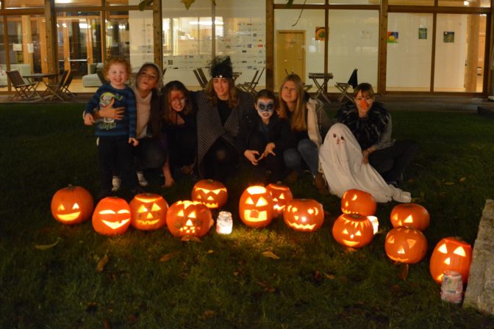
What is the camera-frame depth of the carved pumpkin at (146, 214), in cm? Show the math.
Edge pixels: (129, 205), (168, 205)
Actual size across the line of sight ≈ 29.7 cm
Size in pixels = 168 - 129 = 39 px
Focal length ≈ 590 px
Depth = focal length × actual size / size in pixels = 590 × 29.7 / 39 = 449.3 cm
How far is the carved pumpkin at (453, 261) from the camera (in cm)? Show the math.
Edge pixels: (441, 239), (441, 283)
Actual size across the line of sight ≈ 27.0 cm
Size in pixels = 283 - 239 = 44 px
Depth = focal length × actual size / size in pixels = 590 × 27.0 / 44 = 362.0 cm
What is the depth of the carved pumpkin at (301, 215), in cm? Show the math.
Edge pixels: (282, 215), (324, 215)
Actual size across the line of sight ≈ 32.1 cm
Size in pixels = 324 - 282 = 42 px
Depth = focal length × actual size / size in pixels = 590 × 32.1 / 42 = 450.9 cm
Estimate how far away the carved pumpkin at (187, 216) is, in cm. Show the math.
Edge pixels: (165, 219), (213, 219)
Actual size across the line of sight ≈ 35.0 cm
Size in pixels = 213 - 165 = 48 px
Depth = focal length × actual size / size in pixels = 590 × 35.0 / 48 = 430.2 cm
